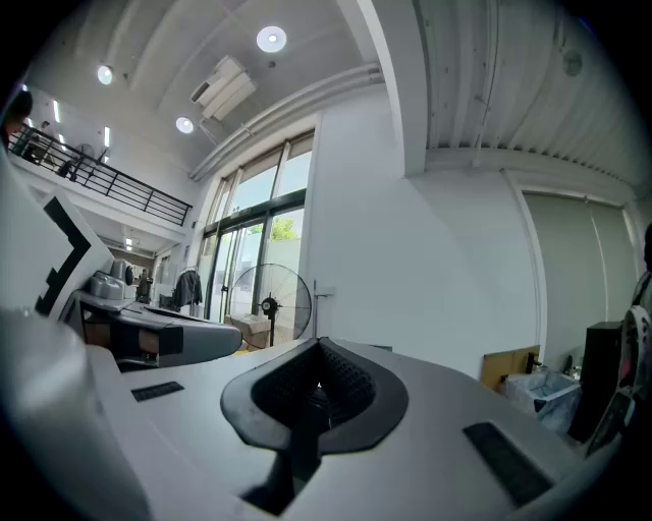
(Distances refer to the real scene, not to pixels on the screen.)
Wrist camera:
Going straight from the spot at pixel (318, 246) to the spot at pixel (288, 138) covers 2.78 m.
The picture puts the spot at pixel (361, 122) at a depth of 1.73 m.
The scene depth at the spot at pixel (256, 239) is 2.36 m.
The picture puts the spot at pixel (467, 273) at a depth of 0.99 m.
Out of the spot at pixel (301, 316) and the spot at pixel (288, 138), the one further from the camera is the spot at pixel (288, 138).
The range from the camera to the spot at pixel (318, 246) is 1.55 m.
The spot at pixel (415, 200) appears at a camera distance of 1.27 m.
